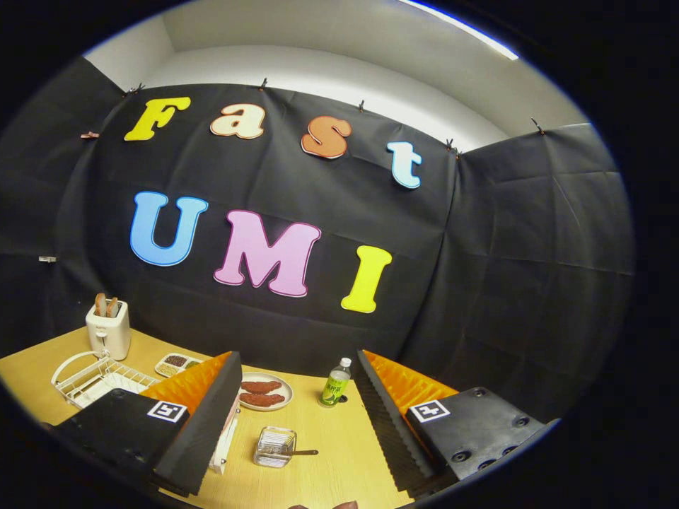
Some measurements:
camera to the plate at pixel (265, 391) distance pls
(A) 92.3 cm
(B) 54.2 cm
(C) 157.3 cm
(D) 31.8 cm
B
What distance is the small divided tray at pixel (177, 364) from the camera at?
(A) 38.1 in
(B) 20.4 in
B
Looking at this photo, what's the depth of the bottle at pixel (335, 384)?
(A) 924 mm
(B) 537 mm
B
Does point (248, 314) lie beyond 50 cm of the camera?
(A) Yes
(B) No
A
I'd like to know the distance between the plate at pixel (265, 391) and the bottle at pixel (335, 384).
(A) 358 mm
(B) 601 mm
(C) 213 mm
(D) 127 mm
C
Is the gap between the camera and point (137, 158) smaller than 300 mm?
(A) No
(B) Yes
A
